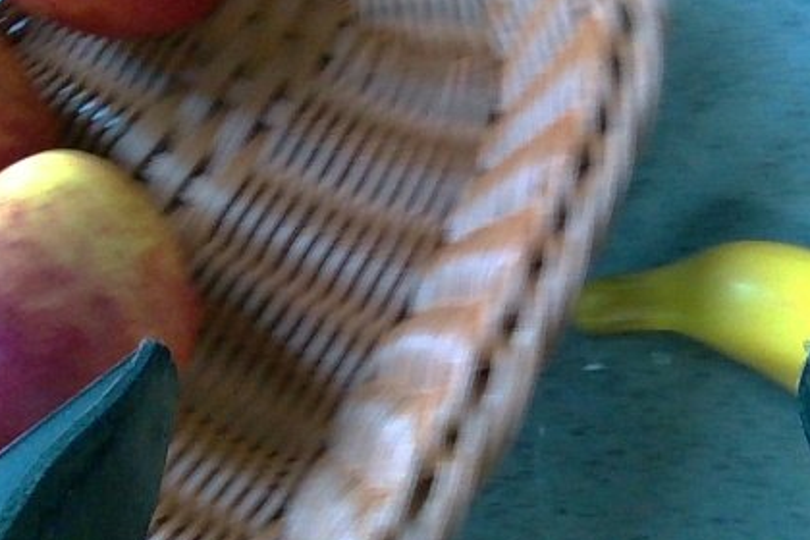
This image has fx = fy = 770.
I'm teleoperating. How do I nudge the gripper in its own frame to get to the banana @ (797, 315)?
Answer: Move the gripper 9.2 cm to the right, 5.4 cm down and 8.0 cm forward.
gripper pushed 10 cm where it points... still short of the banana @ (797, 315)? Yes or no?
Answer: no
